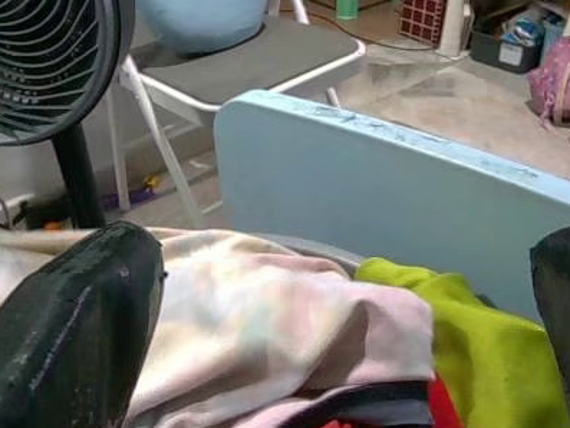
Estimate the camera's range to point (13, 329). Report lengths in m.
0.067 meters
What distance separates point (277, 71) from the camera in m?
1.030 meters
point (279, 188) or point (560, 59) nearer to camera
point (279, 188)
Find the real distance, not the image one, between point (211, 398) and point (424, 412). Report lengths in m.
0.097 meters
Distance of point (424, 412) from the lens in m?
0.262 meters
Would point (211, 398) be more than 0.1 meters from the camera in this shot?
yes
From the camera's point of view, is point (527, 421) more than 0.1 meters away?
yes
